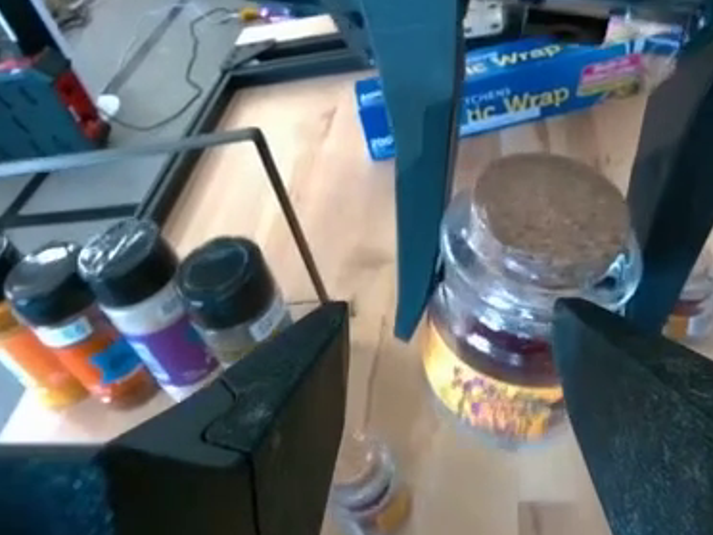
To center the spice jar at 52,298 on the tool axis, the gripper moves 186 millimetres to the left and 90 millimetres down.
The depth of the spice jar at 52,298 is 312 millimetres.
